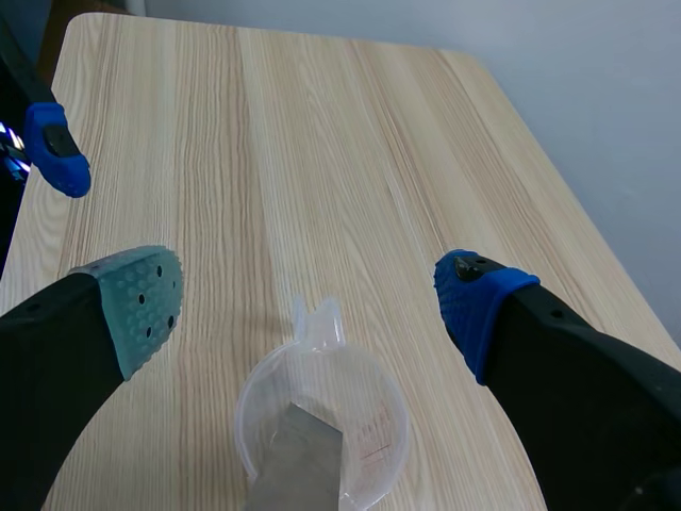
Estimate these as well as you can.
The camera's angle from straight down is 37°.
